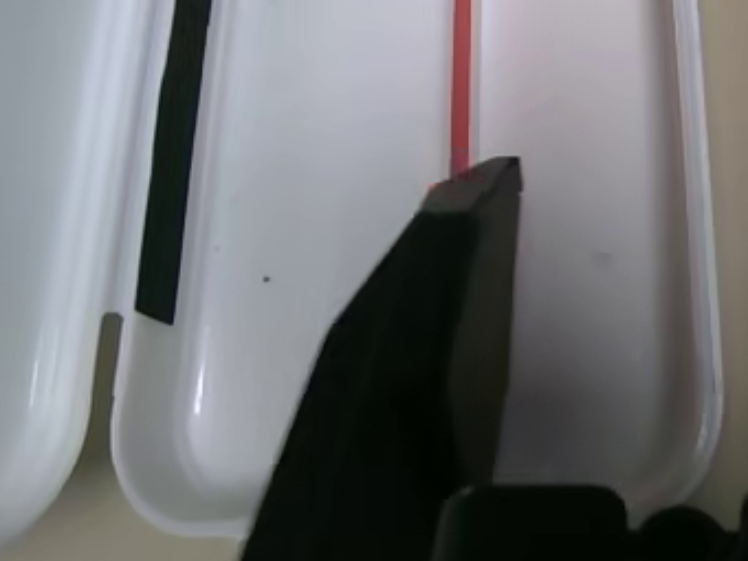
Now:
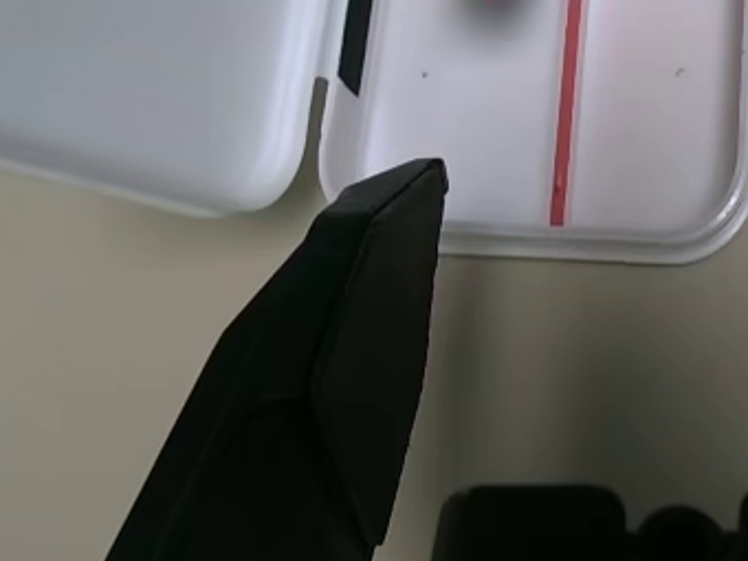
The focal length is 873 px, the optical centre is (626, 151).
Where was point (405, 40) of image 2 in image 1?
[234, 241]
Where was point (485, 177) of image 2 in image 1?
hidden
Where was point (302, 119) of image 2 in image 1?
[84, 380]
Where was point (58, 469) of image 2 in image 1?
out of view
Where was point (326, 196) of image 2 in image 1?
[129, 478]
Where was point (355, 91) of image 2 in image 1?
[166, 318]
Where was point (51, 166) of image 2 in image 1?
out of view
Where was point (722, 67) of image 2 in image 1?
[658, 250]
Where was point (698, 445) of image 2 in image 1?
out of view
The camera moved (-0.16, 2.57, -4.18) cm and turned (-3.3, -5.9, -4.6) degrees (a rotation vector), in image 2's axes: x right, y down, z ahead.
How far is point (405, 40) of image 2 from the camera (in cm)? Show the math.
Match in image 1: (234, 241)
Lens distortion: small
Corrected for the turn = (234, 241) rotated by (3.3, 5.9, 4.6) degrees = (335, 161)
Shift in y = 161 - 40 = 121 px
Pixels from centre = 161 - 151 = 10 px
Depth = (focal length × move down - pixels from centre × move ahead) / shift = (873 × 2.57 - 10 × (-4.18)) / 121 = (2243.61 - (-41.8)) / 121 = 2285.41 / 121 = 18.9 cm
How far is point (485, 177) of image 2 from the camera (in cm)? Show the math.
Match in image 1: hidden, so can't triangulate
Estimated depth ≈ 17.7 cm
